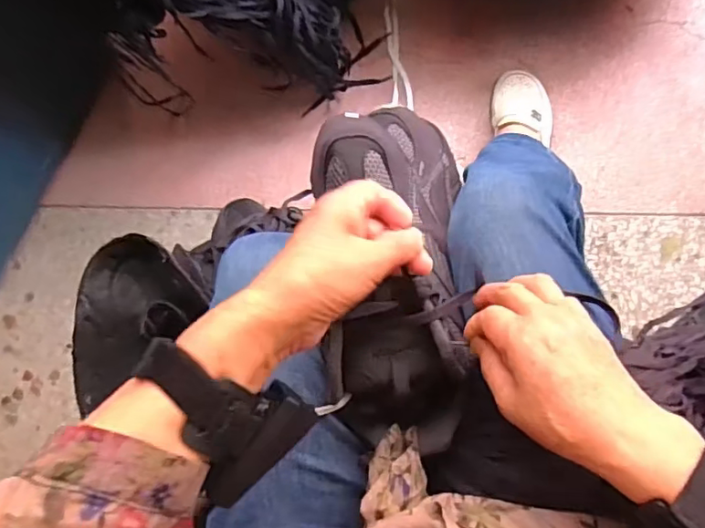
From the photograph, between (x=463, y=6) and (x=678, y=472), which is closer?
(x=678, y=472)

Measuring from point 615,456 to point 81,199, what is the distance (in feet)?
3.10

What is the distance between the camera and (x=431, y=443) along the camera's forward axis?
1.347 feet

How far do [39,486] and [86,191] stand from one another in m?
0.83

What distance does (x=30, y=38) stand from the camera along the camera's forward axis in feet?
2.97

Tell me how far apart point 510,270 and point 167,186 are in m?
0.73

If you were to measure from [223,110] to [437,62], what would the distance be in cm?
37.6

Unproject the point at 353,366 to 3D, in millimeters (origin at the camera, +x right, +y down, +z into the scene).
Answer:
(2, 73, 408)

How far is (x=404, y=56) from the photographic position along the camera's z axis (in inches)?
35.43

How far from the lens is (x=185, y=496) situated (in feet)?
0.90

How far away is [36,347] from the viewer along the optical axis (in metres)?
0.98

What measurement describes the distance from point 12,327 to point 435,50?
82.1cm

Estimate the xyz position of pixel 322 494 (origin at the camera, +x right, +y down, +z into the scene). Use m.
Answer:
(-0.021, 0.168, 0.418)

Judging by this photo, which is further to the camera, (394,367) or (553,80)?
(553,80)

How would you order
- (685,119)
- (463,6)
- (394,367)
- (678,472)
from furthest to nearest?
(463,6), (685,119), (394,367), (678,472)

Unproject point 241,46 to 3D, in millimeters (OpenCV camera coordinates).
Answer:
(-151, -299, 799)

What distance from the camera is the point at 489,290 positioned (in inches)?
14.62

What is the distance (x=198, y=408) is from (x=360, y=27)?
0.79m

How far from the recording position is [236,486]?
317mm

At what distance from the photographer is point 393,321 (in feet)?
1.29

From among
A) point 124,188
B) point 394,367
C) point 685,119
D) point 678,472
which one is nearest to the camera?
point 678,472

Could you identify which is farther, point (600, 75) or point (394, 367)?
point (600, 75)

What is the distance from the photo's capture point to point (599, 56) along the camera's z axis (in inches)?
32.77
